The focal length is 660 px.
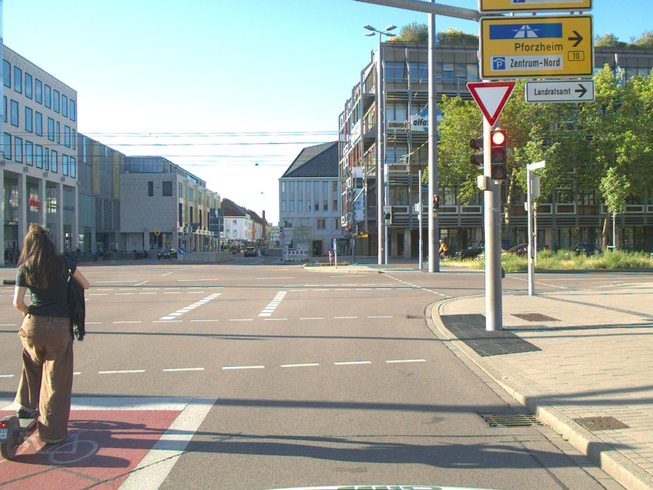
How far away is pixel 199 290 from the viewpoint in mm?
20277

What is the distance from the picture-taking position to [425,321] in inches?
497

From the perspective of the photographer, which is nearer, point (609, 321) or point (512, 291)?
point (609, 321)

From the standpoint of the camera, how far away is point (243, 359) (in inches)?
341

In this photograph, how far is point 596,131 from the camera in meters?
57.6

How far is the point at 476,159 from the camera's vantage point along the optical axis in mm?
59957

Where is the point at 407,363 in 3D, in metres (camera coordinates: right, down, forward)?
(1.02, 1.43, 8.30)

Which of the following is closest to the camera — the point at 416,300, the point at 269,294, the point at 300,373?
the point at 300,373

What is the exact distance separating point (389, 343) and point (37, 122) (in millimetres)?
74730

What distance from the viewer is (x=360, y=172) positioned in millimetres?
66920

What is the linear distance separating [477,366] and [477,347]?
1.40 metres

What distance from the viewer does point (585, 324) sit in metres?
11.5

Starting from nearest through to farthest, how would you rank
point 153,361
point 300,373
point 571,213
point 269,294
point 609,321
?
1. point 300,373
2. point 153,361
3. point 609,321
4. point 269,294
5. point 571,213

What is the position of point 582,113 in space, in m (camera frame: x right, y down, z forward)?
(22.82, -11.16, 57.86)

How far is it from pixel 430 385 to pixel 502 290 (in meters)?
13.5

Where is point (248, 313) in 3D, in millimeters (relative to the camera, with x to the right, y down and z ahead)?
(-1640, 1372, 13972)

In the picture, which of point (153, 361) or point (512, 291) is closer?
point (153, 361)

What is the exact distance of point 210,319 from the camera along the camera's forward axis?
12.8 m

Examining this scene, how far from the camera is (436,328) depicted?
11701 mm

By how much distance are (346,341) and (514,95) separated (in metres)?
5.04

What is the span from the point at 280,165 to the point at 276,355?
2891 cm

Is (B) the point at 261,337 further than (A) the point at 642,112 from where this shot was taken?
No

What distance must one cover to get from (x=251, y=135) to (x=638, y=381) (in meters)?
29.0
